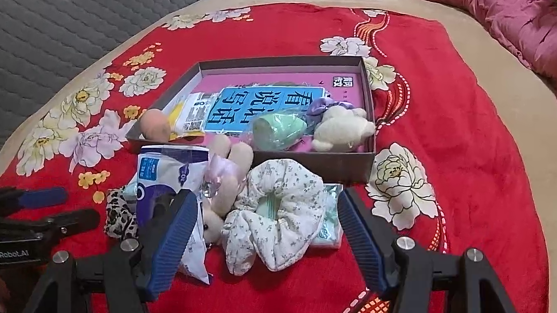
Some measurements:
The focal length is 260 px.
the pale fuzzy toy at (x=342, y=130) to the red floral blanket at (x=449, y=177) dist: 139 mm
the pale fuzzy toy at (x=342, y=130) width across: 61 mm
the red floral blanket z distance from camera: 228 mm
